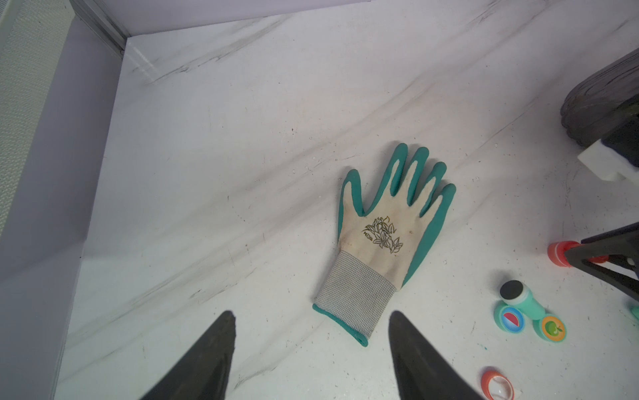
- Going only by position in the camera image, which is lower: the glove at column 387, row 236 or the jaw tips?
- The jaw tips
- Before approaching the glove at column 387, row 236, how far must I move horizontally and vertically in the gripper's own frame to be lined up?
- Right: 0.087 metres, down: 0.073 metres
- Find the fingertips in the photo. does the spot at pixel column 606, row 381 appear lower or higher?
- Lower
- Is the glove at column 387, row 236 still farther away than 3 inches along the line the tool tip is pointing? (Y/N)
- Y
